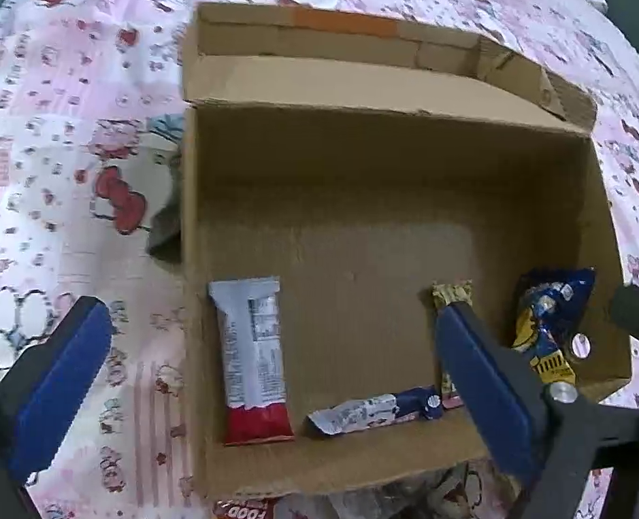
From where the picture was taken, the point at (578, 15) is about 76.9 centimetres away.
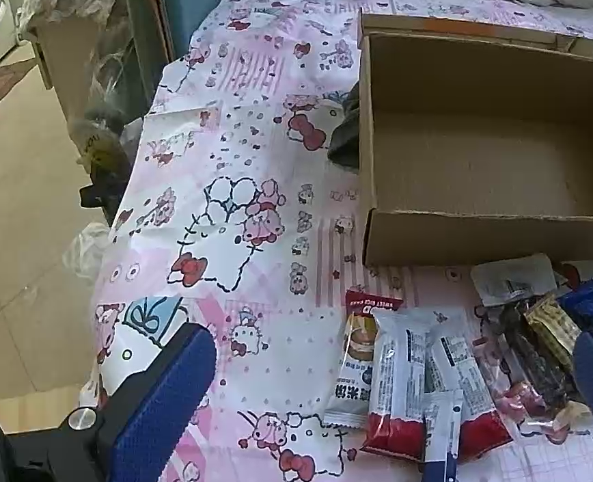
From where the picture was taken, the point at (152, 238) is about 39.0 centimetres away.
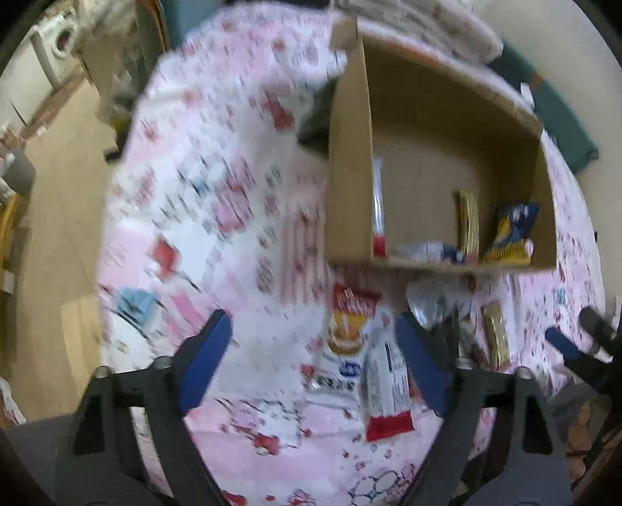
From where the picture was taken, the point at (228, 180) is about 22.3 centimetres away.
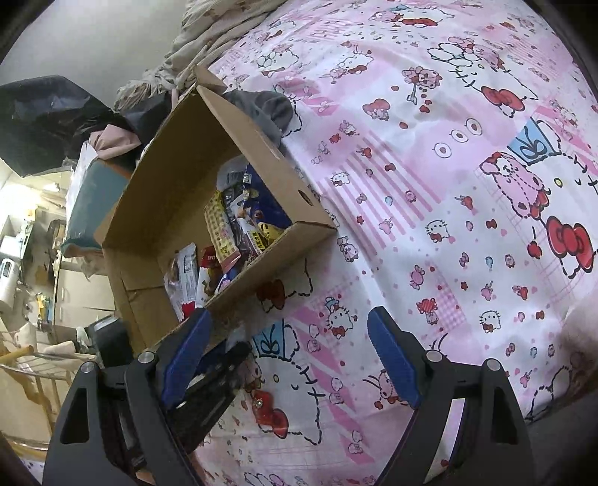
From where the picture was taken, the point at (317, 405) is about 18.0 centimetres away.
